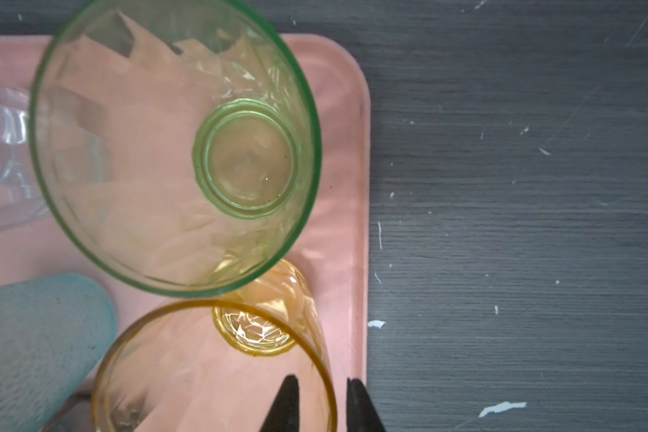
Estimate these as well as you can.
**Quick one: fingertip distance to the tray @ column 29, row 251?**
21.0 cm away.

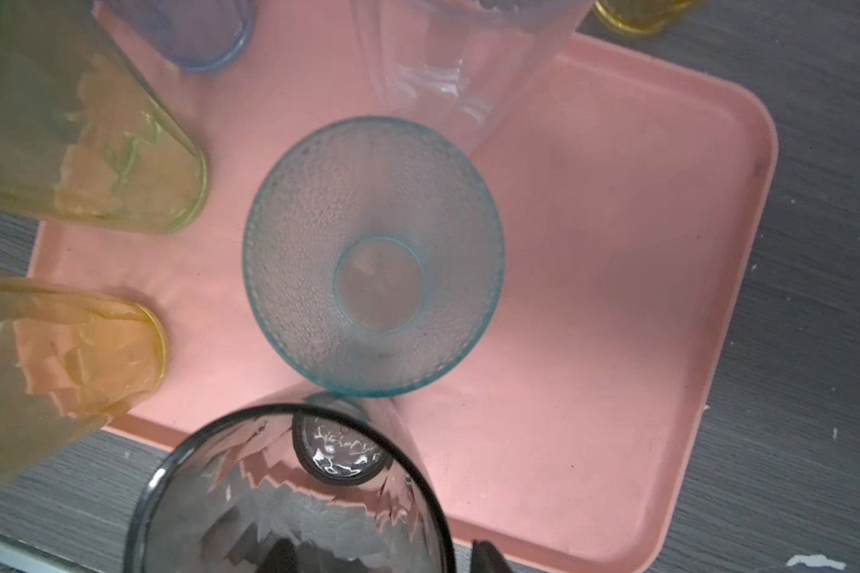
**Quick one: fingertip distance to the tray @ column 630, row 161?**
24.3 cm away.

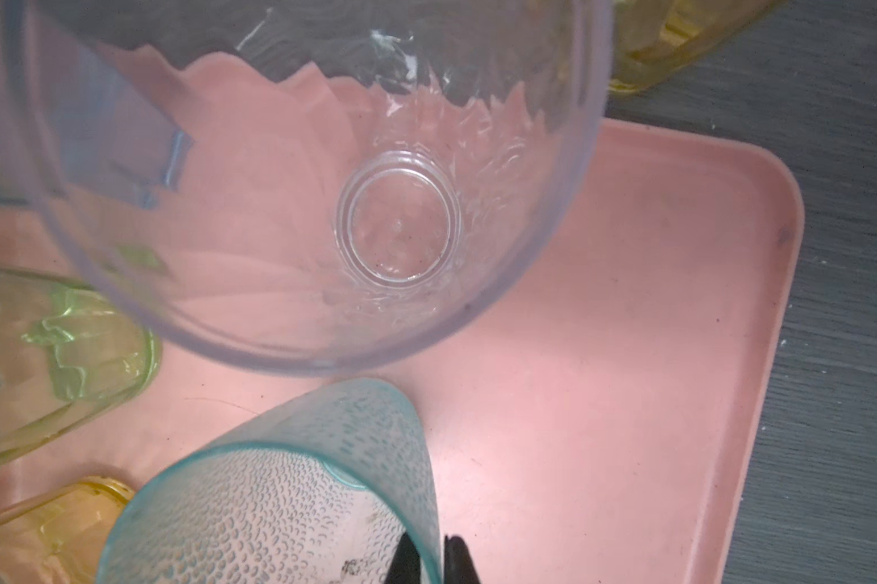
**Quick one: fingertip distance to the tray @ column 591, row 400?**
13.2 cm away.

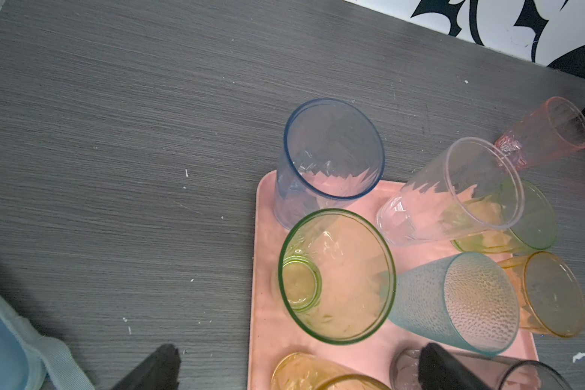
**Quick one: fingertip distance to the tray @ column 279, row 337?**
19.8 cm away.

